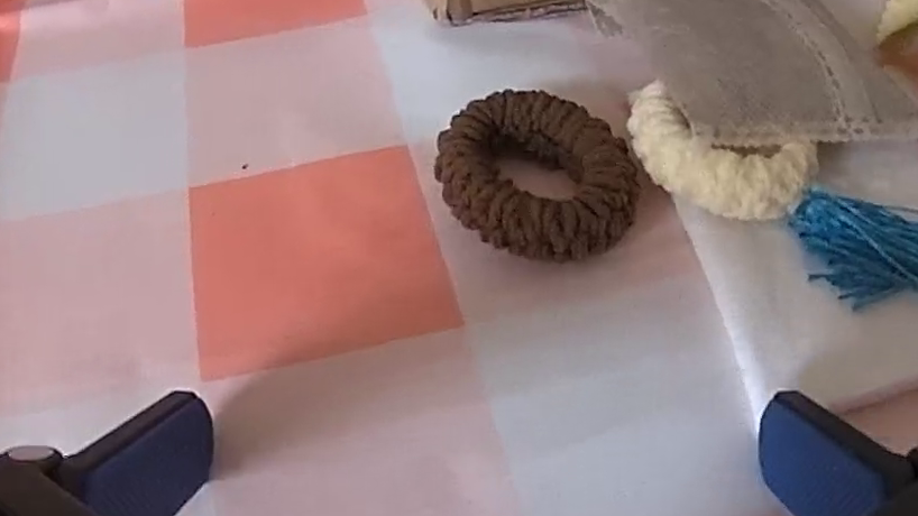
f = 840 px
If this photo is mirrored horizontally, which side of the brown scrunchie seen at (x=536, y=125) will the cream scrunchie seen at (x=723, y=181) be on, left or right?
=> left
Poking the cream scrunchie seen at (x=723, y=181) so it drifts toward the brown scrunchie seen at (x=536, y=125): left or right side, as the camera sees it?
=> right
